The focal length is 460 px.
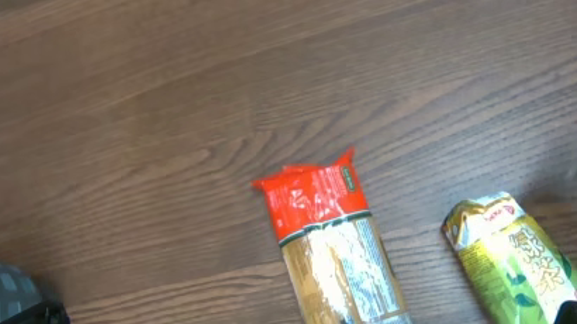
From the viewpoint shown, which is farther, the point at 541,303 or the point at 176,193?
the point at 176,193

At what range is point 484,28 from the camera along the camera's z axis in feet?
1.383

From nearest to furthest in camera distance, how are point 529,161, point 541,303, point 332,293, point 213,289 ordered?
point 541,303
point 332,293
point 529,161
point 213,289

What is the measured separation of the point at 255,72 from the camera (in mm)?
472

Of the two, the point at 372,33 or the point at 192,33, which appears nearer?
the point at 372,33

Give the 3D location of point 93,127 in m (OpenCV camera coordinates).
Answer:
(-0.212, -0.038, 0.505)

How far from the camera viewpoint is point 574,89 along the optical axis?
385mm

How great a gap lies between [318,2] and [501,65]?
19.3 cm

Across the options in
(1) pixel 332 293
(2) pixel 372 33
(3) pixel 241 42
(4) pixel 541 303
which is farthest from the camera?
(3) pixel 241 42

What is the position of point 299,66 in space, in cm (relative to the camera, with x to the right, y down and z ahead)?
(1.1, -9.5, 46.0)

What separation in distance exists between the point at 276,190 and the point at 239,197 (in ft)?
0.187

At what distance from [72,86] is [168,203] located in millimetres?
196

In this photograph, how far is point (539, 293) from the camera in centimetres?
29.7

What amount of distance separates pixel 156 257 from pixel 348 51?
0.273 meters

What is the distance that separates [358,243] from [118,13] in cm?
39.5

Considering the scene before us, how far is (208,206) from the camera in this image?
442mm

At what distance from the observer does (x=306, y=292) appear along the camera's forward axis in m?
0.363

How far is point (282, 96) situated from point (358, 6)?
12.1cm

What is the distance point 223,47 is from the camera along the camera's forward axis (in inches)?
19.36

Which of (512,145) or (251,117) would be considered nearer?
(512,145)

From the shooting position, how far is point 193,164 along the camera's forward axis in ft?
1.508

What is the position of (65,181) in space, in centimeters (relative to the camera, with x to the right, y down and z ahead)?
(-23.8, 2.0, 49.4)

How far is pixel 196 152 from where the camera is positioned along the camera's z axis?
46.2 cm
